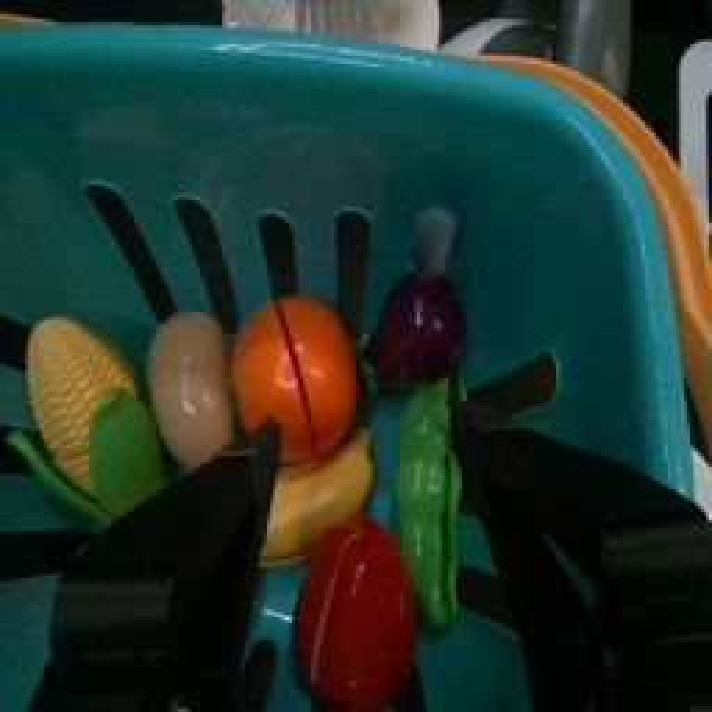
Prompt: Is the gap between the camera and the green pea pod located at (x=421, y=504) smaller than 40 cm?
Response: yes

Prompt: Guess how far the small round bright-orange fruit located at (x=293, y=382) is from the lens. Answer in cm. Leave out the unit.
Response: 17.6

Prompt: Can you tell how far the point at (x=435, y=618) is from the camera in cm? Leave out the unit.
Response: 18.4

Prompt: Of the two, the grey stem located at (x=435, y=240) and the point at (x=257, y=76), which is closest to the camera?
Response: point at (x=257, y=76)

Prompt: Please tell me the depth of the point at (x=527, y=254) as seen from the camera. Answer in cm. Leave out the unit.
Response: 15.0

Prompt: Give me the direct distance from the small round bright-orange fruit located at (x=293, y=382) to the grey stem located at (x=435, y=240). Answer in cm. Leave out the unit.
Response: 7.1

